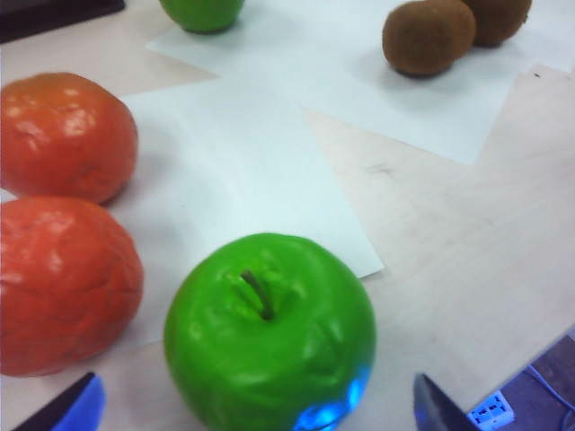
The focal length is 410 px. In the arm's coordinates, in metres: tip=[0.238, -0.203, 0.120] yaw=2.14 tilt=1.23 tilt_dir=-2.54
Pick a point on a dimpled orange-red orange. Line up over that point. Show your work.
Dimpled orange-red orange: at (73, 274)
Spot straight below the gripper: (272, 424)
Gap right in the image ≈ -0.077 m
Gap up in the image ≈ 0.050 m
Image right, in the arm's axes = (cos(yaw), sin(yaw)) = (cos(2.14), sin(2.14)) = (-0.539, 0.842)
Image up, in the arm's axes = (-sin(yaw), cos(yaw)) = (-0.842, -0.539)
Move = gap right × image right + gap up × image up = -0.077 × (-0.539, 0.842) + 0.050 × (-0.842, -0.539) = (-0.001, -0.092) m
New position = tip + move = (0.238, -0.203) + (-0.001, -0.092) = (0.237, -0.295) m
Length of the move = √((-0.001)² + (-0.092)²) = 0.092 m
Lined up before moving (within 0.02 m)? 0.092 ≥ 0.02, so no
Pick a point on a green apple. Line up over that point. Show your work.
Green apple: at (270, 328)
Spot straight below the gripper: (272, 424)
Gap right in the image ≈ -0.002 m
Gap up in the image ≈ 0.028 m
Image right, in the arm's axes = (cos(yaw), sin(yaw)) = (cos(2.14), sin(2.14)) = (-0.539, 0.842)
Image up, in the arm's axes = (-sin(yaw), cos(yaw)) = (-0.842, -0.539)
Move = gap right × image right + gap up × image up = -0.002 × (-0.539, 0.842) + 0.028 × (-0.842, -0.539) = (-0.022, -0.017) m
New position = tip + move = (0.238, -0.203) + (-0.022, -0.017) = (0.216, -0.220) m
Length of the move = √((-0.022)² + (-0.017)²) = 0.028 m
Lined up before moving (within 0.02 m)? 0.028 ≥ 0.02, so no
